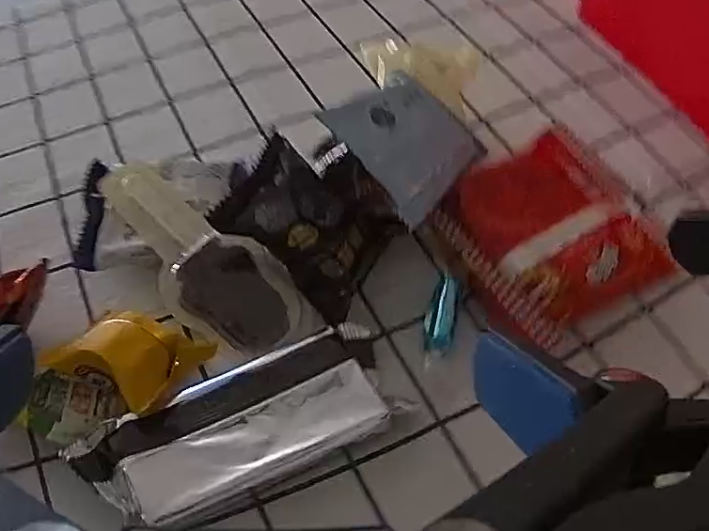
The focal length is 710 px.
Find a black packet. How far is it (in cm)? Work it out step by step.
Location: (319, 224)
Edges: (250, 163), (371, 266)
Apparent size = √((371 - 250)² + (266 - 163)²) = 159 px
True size ≈ 6.8 cm
Depth = focal length × true size / apparent size = 710 × 6.8 / 159 = 30.4 cm
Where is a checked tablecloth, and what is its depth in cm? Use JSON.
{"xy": [94, 46], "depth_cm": 45.6}
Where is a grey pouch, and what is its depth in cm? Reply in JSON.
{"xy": [403, 139], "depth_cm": 29.2}
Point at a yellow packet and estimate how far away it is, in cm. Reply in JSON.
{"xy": [131, 367], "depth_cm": 25.8}
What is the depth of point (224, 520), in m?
0.236
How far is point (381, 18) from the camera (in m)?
0.456
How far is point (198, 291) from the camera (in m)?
0.291
